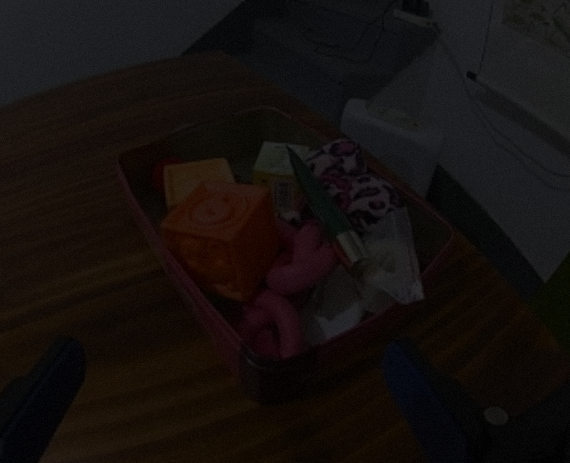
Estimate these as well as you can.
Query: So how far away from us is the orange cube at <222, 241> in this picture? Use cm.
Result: 20.1cm
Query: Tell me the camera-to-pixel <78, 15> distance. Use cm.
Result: 129.5cm
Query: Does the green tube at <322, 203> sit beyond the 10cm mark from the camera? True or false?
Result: true
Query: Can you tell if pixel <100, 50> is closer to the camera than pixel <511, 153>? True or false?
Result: false
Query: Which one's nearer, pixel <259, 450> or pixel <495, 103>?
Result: pixel <259, 450>
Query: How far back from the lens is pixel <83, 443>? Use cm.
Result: 17.0cm
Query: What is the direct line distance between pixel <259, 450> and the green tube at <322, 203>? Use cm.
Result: 16.1cm
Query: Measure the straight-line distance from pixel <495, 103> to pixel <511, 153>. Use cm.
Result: 17.4cm
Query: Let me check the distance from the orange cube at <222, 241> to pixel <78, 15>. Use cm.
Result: 178.5cm
